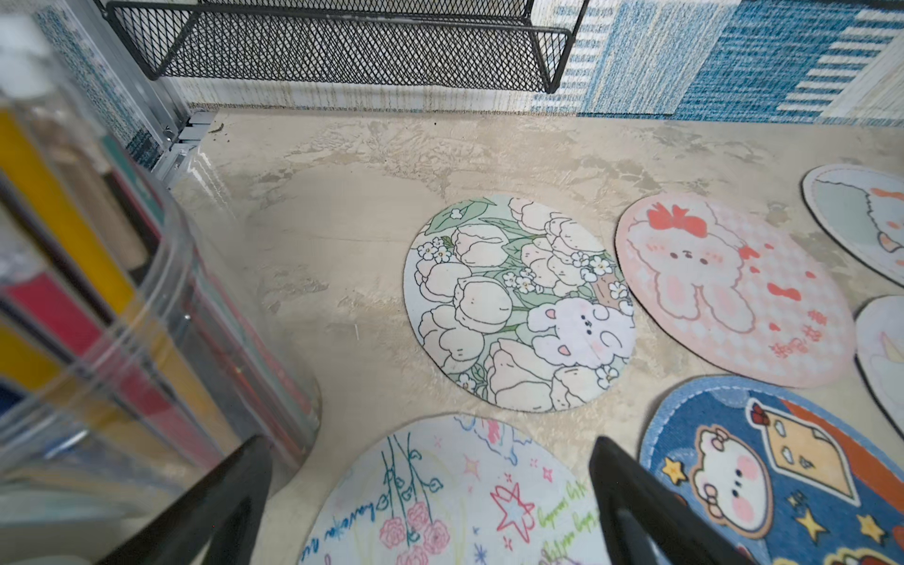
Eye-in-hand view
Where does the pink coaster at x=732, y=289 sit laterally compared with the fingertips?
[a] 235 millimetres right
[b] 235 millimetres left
[a] 235 millimetres right
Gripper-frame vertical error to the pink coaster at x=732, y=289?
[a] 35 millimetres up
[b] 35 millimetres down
[b] 35 millimetres down
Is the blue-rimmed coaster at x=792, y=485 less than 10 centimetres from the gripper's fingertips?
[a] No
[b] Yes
[a] No
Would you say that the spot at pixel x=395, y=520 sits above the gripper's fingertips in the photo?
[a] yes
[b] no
[b] no
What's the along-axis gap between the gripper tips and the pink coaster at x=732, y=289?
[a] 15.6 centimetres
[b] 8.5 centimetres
[a] 15.6 centimetres
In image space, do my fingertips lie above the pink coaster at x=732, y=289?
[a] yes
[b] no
[b] no
